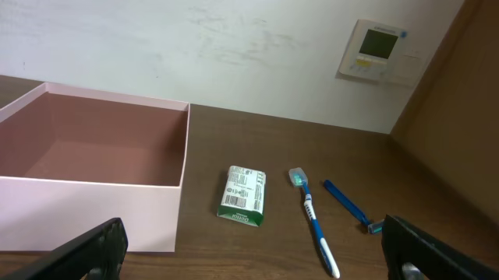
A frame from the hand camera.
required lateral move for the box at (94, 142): left
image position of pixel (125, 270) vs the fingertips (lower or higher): lower
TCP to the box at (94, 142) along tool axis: 28.3 cm
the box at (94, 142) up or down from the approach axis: down
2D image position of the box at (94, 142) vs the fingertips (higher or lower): higher
